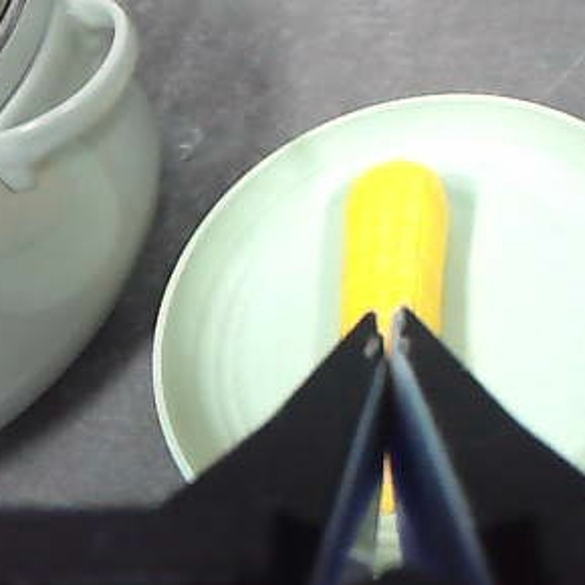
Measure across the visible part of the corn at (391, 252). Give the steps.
True size ≈ 3.6 cm
Edge pixels: (345, 250), (442, 255)
Size in the image = sqrt((442 - 345)^2 + (255 - 250)^2) = 97 px
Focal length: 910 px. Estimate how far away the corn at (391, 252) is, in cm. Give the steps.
Distance = focal length * true size / size in the image = 910 * 3.6 / 97 = 33.8 cm
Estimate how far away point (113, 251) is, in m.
0.35
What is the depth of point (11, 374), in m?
0.32
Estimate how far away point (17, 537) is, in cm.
5.5
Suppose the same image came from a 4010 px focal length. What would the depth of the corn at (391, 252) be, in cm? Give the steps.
Distance = focal length * true size / size in the image = 4010 * 3.6 / 97 = 148.8 cm
